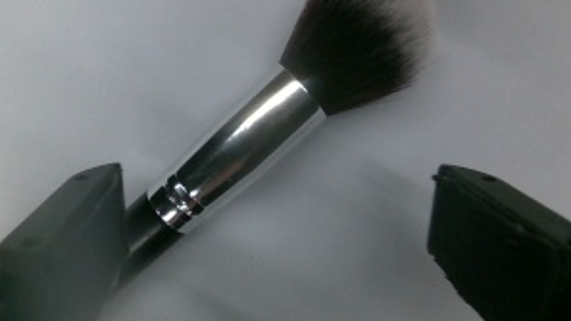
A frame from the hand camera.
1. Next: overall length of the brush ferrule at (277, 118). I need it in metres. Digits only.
0.051
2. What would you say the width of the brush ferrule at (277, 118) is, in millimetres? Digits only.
16
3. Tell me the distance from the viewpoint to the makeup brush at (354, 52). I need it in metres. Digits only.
0.099
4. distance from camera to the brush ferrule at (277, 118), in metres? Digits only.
0.106
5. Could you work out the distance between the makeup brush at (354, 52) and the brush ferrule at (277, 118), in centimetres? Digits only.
2.4
